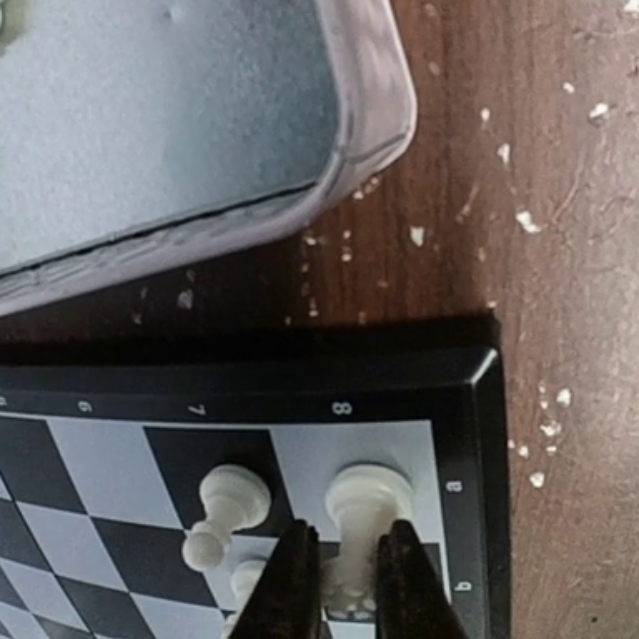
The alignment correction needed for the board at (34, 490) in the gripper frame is 9 cm to the left and 3 cm down.
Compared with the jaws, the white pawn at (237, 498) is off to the left.
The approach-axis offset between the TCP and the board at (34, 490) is 3 cm.
